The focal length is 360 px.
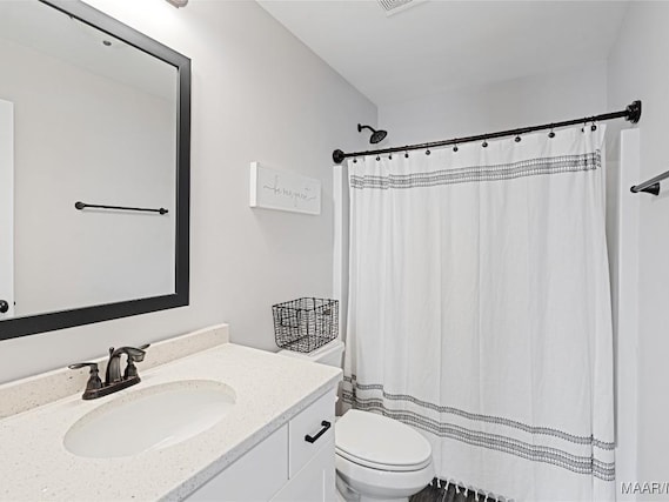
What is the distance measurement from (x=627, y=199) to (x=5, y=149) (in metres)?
2.19

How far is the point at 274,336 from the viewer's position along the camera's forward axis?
177 centimetres

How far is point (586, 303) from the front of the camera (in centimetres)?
171

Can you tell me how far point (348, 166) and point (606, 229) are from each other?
4.48ft

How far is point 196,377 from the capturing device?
1091 millimetres

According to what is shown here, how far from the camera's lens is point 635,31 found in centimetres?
159

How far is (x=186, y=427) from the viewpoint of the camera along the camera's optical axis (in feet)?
3.48

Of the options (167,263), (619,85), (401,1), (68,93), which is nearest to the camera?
(68,93)

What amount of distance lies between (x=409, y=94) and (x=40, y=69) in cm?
221

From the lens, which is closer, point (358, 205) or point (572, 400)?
point (572, 400)

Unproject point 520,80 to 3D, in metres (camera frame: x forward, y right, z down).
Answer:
(2.38, 1.18, -1.09)

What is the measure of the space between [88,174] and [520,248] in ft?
6.04

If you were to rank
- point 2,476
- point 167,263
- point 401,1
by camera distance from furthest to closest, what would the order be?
1. point 401,1
2. point 167,263
3. point 2,476

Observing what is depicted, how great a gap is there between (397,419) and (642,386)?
1150mm

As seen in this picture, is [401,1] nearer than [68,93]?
No

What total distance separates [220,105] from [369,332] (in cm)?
149

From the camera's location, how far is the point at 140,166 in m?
1.19

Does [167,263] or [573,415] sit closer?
[167,263]

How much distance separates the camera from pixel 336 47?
199cm

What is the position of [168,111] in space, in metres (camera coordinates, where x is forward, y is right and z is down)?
(1.25, -0.58, -0.49)

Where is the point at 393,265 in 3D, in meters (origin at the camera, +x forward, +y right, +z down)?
(2.16, 0.34, 0.08)

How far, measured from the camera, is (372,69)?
2240 mm

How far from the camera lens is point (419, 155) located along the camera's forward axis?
2092 millimetres
